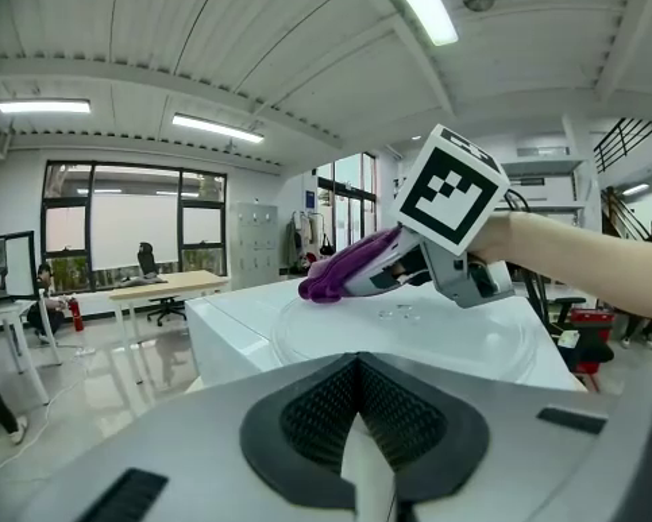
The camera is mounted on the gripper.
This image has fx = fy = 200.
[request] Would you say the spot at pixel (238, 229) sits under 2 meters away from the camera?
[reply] no
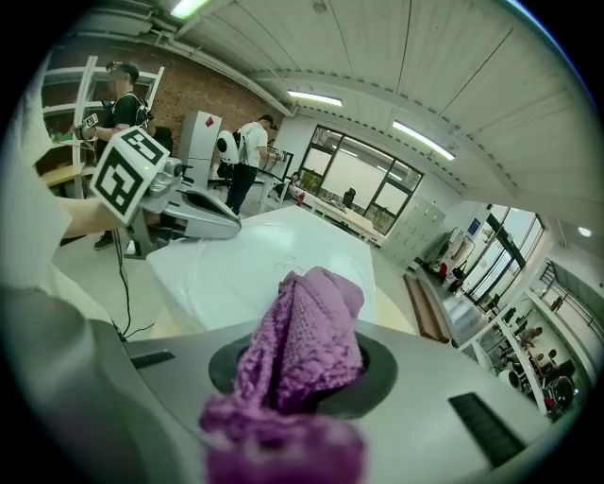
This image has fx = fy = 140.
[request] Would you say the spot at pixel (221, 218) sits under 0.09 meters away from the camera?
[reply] no
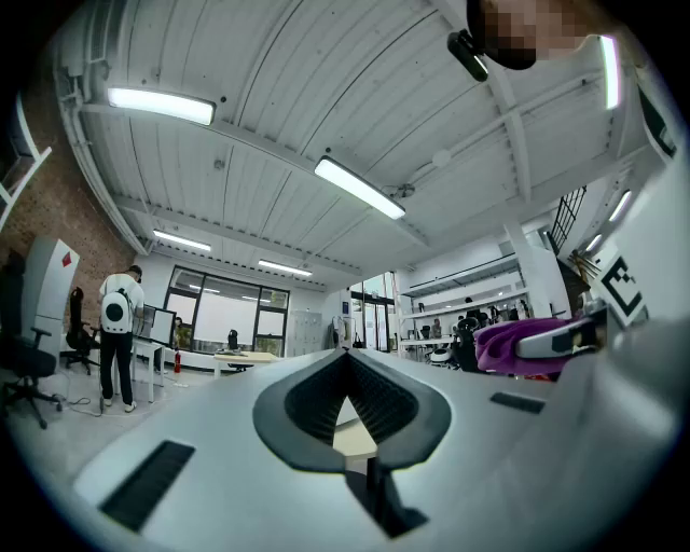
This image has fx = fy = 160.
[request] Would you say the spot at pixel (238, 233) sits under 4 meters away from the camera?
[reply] yes
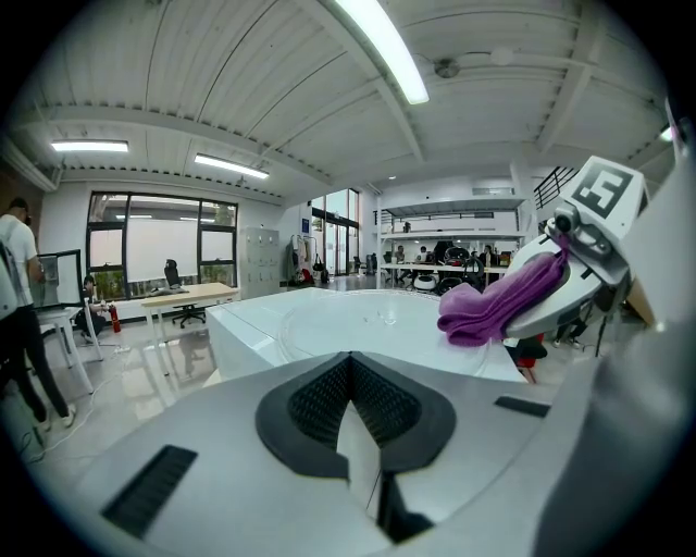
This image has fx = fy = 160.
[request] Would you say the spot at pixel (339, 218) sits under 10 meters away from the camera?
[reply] yes
